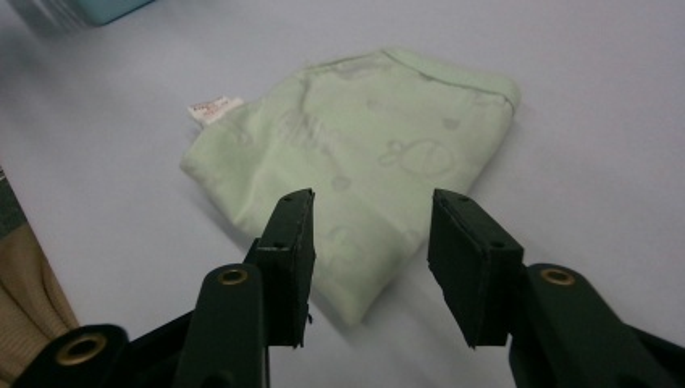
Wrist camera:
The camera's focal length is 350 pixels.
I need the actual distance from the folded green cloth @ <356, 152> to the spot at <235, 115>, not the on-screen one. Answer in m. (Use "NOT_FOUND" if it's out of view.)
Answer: About 0.062 metres.
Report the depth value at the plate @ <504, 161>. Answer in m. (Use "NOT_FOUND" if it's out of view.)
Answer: NOT_FOUND
